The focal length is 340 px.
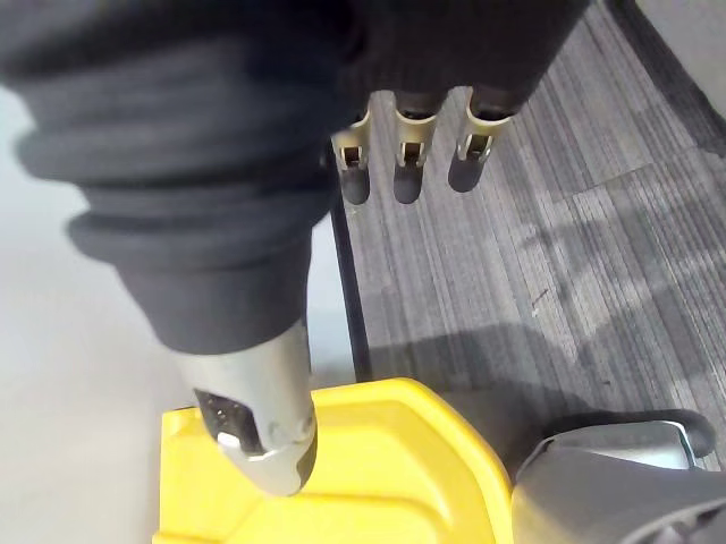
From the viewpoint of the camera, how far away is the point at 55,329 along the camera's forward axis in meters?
0.32

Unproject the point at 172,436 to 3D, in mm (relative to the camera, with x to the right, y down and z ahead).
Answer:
(-159, 136, 305)

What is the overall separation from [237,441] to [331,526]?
6.58 inches

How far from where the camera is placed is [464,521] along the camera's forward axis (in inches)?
6.61

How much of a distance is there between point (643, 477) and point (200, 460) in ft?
0.94

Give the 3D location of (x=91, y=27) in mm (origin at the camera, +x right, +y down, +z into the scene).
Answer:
(-27, -27, 35)

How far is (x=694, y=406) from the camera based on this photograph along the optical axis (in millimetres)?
418

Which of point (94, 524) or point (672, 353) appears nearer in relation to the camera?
point (94, 524)

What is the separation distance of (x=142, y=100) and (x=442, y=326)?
0.63 metres

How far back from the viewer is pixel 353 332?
0.73 metres

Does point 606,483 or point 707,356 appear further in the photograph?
point 707,356

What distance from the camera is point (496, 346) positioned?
569 mm

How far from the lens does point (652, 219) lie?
1.588 ft

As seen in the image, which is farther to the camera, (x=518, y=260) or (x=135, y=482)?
(x=518, y=260)

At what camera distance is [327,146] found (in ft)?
0.20

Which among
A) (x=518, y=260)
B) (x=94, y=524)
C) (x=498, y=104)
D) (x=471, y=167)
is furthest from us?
(x=518, y=260)

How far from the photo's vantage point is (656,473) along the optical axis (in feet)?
0.52

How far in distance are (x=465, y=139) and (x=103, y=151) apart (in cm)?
13.4

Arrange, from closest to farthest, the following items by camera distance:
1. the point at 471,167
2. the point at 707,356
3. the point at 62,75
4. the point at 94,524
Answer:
the point at 62,75 < the point at 471,167 < the point at 94,524 < the point at 707,356

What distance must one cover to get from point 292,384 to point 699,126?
692 millimetres

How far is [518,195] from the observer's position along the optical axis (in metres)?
0.60

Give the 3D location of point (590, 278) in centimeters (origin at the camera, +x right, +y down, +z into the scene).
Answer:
(35.8, -1.0, 51.3)

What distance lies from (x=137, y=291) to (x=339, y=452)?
0.612ft
